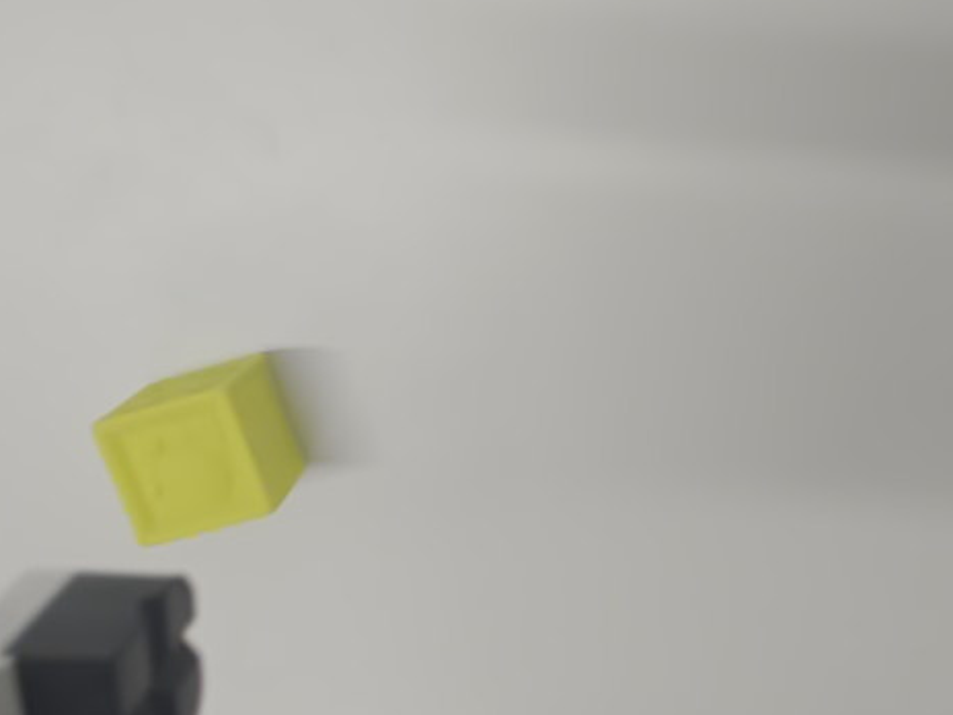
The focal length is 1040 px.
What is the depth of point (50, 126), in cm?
42.3
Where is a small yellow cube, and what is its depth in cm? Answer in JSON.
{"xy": [202, 448], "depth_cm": 40.5}
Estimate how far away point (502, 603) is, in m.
0.478
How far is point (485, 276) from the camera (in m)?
0.442
